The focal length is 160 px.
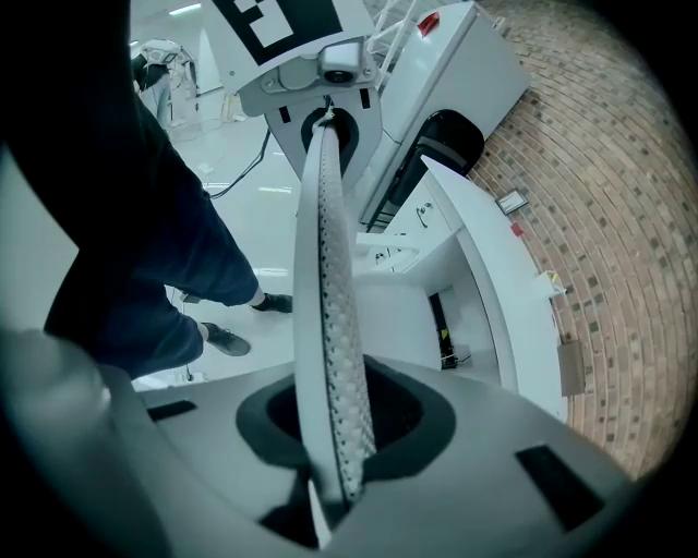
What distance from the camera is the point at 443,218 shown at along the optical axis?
51.9cm

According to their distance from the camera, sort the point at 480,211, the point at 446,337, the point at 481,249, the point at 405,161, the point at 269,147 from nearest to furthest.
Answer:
the point at 481,249 < the point at 480,211 < the point at 405,161 < the point at 446,337 < the point at 269,147

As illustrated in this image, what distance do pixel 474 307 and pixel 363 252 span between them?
0.78 m

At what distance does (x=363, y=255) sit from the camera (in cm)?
116.3

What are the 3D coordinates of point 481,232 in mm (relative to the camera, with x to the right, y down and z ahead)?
(401, -131, 404)

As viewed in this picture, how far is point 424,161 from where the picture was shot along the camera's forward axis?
52.4 cm

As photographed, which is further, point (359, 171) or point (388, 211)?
point (388, 211)

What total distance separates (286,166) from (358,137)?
66.30 inches

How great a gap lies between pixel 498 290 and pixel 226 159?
2.11m

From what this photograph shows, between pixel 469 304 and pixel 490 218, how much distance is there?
48.2 centimetres

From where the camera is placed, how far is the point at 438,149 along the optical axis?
2.249 ft

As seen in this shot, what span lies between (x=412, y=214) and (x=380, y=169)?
39.0 cm

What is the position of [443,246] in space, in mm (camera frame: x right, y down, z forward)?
(351, -108, 548)

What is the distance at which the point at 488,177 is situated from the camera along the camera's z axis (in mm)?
725

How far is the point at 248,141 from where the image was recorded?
4.501ft

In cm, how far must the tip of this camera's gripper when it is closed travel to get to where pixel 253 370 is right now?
80.3

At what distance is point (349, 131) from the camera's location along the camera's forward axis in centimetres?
11.2

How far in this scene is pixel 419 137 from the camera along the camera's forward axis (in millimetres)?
643

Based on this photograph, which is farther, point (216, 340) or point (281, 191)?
point (281, 191)

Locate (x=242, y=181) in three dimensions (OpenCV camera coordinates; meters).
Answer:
(-0.886, -0.803, 1.138)

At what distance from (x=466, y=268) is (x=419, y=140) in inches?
27.93

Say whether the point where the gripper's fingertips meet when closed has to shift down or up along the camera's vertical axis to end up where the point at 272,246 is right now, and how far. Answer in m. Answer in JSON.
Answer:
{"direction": "up", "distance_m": 0.238}

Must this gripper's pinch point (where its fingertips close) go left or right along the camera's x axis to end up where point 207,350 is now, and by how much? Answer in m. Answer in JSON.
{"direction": "left", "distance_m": 0.671}

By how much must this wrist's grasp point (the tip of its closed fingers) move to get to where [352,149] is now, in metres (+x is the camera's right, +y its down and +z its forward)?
(0.012, -0.164, 0.016)

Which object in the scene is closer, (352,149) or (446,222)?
(352,149)

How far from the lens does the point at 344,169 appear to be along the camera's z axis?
135 mm

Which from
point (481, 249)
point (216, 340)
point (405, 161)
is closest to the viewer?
point (481, 249)
